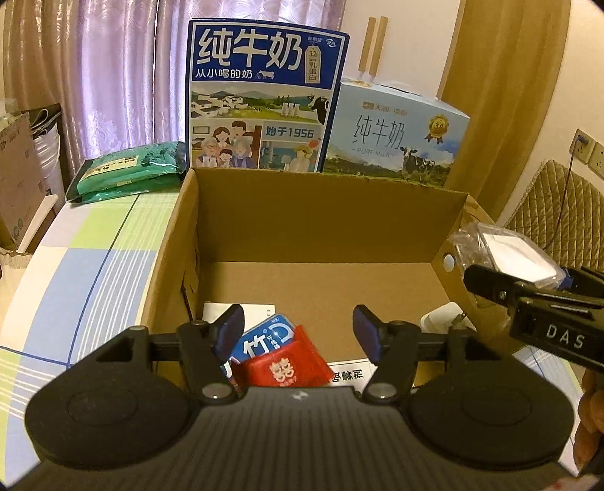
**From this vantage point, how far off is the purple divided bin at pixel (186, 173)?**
I'd need a view that shows the purple divided bin, and this one doesn't.

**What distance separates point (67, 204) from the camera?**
36.3 centimetres

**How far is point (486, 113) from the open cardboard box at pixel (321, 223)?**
63.5 centimetres

